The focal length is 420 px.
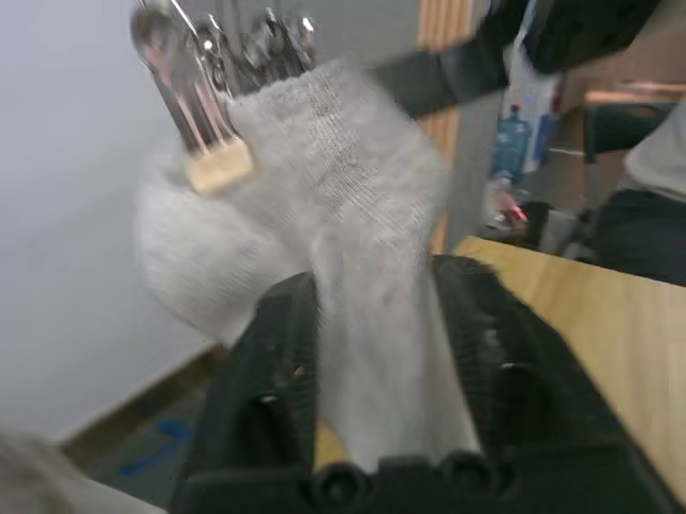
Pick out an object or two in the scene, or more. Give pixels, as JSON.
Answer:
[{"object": "clip", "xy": [209, 107]}]

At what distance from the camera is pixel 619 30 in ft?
0.401

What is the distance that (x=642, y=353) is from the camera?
375 mm

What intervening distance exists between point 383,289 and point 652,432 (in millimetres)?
326

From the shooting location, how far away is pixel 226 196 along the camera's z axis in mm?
111

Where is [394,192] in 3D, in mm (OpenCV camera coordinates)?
(13, -16, 109)

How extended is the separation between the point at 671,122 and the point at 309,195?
3.730 ft

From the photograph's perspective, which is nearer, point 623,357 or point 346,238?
point 346,238

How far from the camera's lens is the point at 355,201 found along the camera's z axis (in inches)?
4.39

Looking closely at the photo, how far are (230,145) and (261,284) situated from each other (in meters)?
0.037

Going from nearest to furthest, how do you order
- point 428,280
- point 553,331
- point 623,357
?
point 553,331 → point 428,280 → point 623,357

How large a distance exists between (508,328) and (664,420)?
0.349m

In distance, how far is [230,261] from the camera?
10.6 centimetres

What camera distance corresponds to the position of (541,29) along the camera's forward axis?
0.123m

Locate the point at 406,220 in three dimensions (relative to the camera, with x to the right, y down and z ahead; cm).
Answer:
(1.6, -0.9, 10.7)

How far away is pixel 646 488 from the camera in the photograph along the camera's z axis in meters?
0.046

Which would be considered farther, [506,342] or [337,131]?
[337,131]

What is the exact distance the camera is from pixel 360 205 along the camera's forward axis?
4.38 inches
